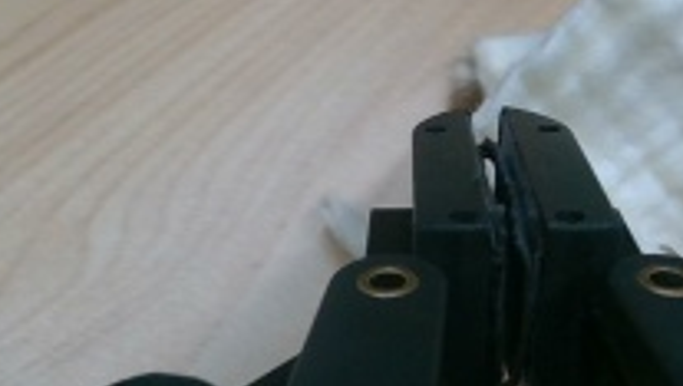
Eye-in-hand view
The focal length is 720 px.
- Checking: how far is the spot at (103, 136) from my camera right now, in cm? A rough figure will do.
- 18 cm
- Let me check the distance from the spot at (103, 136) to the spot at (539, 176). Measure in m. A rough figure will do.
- 0.12 m
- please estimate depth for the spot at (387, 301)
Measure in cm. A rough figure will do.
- 7 cm
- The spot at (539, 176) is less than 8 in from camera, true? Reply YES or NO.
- YES
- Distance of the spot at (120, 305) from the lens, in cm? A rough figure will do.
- 16 cm
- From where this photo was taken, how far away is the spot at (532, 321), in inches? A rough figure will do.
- 3 in
